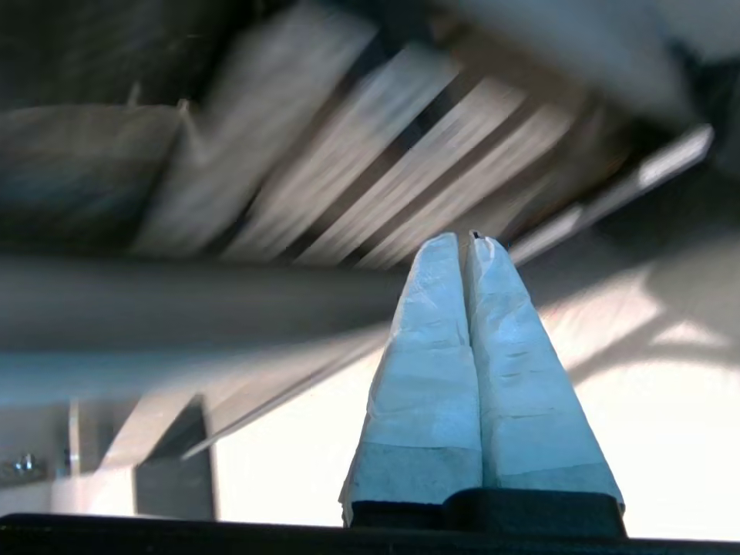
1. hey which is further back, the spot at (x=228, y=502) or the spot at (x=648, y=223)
The spot at (x=228, y=502)
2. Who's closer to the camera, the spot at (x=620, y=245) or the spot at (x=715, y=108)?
The spot at (x=715, y=108)
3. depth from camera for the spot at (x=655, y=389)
17.9 centimetres
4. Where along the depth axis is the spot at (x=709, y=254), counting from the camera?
16.5 centimetres
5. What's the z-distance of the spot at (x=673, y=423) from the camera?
17.3 centimetres
